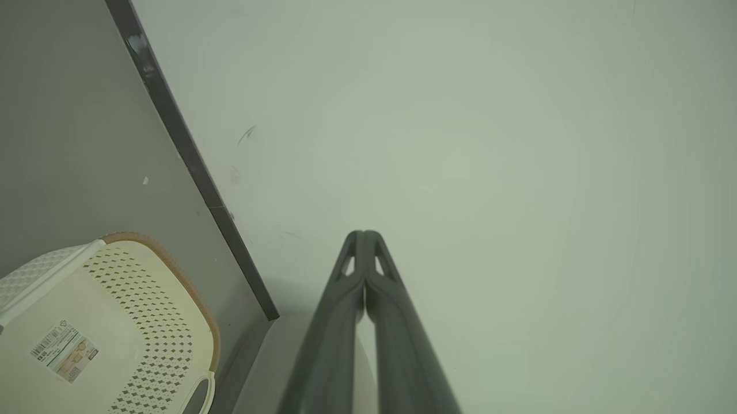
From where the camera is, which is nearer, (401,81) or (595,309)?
(401,81)

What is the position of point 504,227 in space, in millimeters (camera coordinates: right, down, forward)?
(292, 62, 611)

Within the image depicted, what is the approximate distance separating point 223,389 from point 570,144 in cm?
84.7

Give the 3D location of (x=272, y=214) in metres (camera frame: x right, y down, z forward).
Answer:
(-0.229, 0.037, 0.670)

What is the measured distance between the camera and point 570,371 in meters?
0.844

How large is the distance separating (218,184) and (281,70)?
1.003ft

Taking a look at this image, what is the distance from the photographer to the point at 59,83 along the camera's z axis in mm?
384

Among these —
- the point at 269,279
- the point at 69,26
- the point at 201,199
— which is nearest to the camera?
the point at 69,26

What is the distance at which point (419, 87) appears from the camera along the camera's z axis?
19.28 inches

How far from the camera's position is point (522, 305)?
2.378 ft

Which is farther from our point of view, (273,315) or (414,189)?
(273,315)

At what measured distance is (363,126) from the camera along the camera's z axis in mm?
537

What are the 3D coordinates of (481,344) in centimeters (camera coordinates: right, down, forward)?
(33.0, 42.8, 82.3)

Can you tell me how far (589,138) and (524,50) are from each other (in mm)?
197

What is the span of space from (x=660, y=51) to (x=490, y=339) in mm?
759

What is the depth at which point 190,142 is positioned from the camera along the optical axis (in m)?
0.591

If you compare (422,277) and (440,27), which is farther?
(422,277)

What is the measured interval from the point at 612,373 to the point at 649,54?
0.921m

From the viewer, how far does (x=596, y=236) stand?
23.03 inches

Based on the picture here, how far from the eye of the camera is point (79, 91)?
0.413 metres

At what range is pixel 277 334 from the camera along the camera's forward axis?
0.665m

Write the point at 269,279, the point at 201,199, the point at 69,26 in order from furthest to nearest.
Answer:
1. the point at 269,279
2. the point at 201,199
3. the point at 69,26

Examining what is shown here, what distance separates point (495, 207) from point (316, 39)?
18.40 inches
